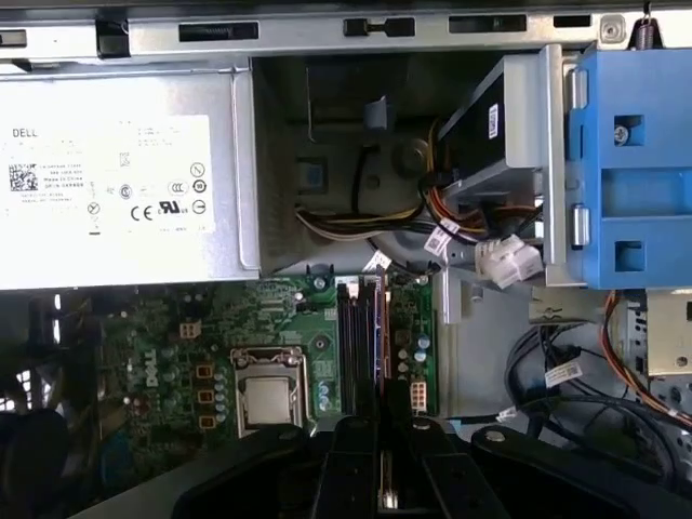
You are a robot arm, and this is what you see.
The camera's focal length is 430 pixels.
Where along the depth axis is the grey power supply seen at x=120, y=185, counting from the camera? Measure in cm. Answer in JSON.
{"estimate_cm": 15.6}
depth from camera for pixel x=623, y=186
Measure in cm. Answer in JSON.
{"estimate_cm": 15.0}
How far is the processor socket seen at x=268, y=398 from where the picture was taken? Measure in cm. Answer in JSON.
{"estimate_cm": 30.0}
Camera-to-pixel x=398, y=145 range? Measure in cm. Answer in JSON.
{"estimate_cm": 30.7}
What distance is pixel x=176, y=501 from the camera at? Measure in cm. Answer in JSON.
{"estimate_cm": 7.9}
